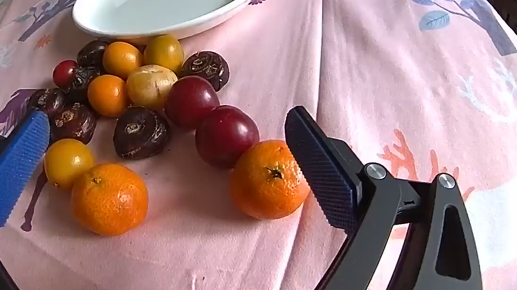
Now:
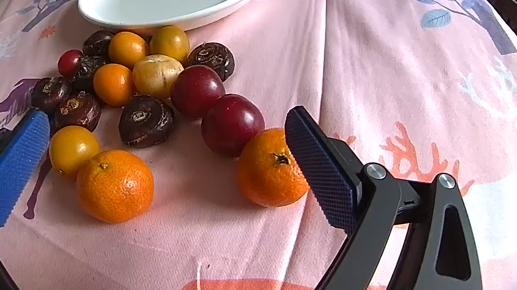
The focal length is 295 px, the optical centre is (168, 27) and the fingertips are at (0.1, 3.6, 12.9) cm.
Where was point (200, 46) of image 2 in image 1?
[194, 55]
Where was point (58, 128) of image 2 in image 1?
[53, 141]
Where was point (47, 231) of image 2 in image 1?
[44, 244]
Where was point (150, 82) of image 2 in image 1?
[144, 93]
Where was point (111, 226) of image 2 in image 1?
[106, 239]
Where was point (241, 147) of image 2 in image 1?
[235, 159]
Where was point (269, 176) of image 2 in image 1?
[262, 190]
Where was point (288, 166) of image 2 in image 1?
[281, 180]
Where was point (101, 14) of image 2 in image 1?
[95, 24]
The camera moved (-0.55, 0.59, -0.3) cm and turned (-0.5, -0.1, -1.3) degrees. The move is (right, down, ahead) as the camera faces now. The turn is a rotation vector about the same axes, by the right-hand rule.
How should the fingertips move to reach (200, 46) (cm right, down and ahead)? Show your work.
In image 1: (194, 55)
Lens distortion: small
With the camera's turn undone = (194, 55) rotated by (0.5, 0.1, 1.3) degrees = (194, 53)
Shift in y = 53 - 46 = 7 px, too small to triangulate
Depth by eye ≈ 25.4 cm
Right of the camera = (x - centre x) · depth / focal length = (200 - 168) · 25.4 / 295 = 2.8 cm
Down from the camera = (y - centre y) · depth / focal length = (46 - 27) · 25.4 / 295 = 1.6 cm
Offset = (right, down, depth) - fingertips = (2.8, 1.6, 25.4) - (0.1, 3.6, 12.9) = (2.7, -2.0, 12.5) cm
If I closed now, would that point be between the fingertips? no
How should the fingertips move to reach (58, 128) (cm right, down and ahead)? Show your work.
In image 1: (53, 141)
Lens distortion: too large to triangulate
Depth by eye ≈ 22.5 cm
Right of the camera ≈ -9.2 cm
Down from the camera ≈ 8.5 cm
Offset = (right, down, depth) - fingertips = (-9.2, 8.5, 22.5) - (0.1, 3.6, 12.9) = (-9.3, 4.9, 9.6) cm
If I closed now, would that point be between the fingertips? no
